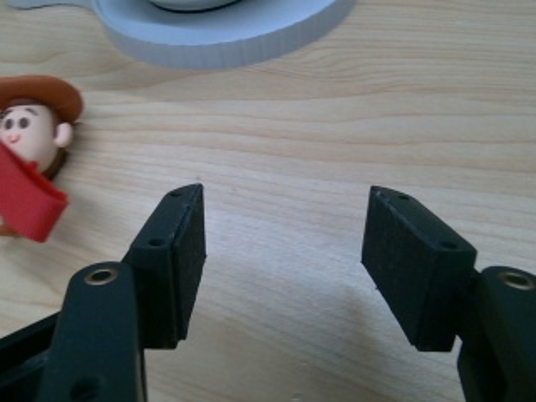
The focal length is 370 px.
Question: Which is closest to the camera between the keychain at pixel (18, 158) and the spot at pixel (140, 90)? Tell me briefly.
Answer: Should be the keychain at pixel (18, 158).

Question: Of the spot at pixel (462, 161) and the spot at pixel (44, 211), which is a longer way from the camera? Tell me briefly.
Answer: The spot at pixel (462, 161) lies farther out.

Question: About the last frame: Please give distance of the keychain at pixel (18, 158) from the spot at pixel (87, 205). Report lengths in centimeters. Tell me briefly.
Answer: roughly 3.1 centimetres

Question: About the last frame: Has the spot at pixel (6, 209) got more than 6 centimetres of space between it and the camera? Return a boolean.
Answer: true

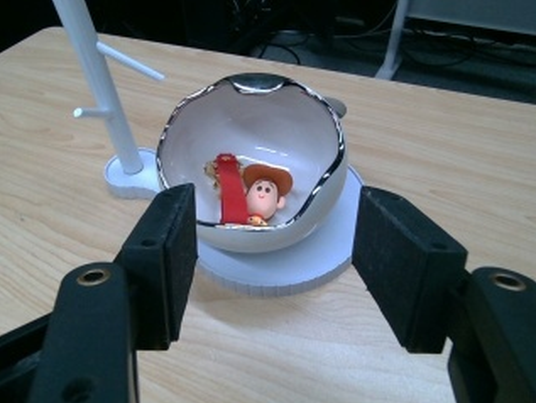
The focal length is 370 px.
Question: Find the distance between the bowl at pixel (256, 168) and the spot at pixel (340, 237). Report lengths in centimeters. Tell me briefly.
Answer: Just about 8.6 centimetres.

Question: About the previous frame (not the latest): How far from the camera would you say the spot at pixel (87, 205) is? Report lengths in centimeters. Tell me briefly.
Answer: Approximately 15.1 centimetres.

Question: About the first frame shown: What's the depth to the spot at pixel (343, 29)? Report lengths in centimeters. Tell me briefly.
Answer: The spot at pixel (343, 29) sits about 20.3 centimetres away.

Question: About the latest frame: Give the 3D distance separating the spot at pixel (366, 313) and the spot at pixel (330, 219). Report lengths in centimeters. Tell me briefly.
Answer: They're about 7.9 centimetres apart.

